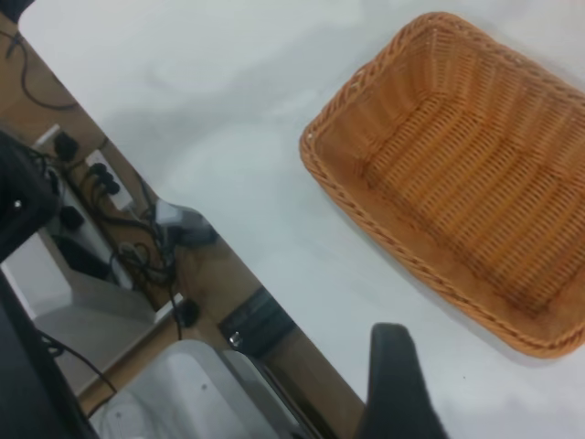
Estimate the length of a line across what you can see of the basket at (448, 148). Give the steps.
Actual size ≈ 21.0 cm
Edge pixels: (414, 273), (563, 82)
Size in the image = sqrt((563 - 414)^2 + (273 - 82)^2) = 242 px
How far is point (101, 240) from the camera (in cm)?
155.0
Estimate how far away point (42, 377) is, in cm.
52.1
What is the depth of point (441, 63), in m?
0.556
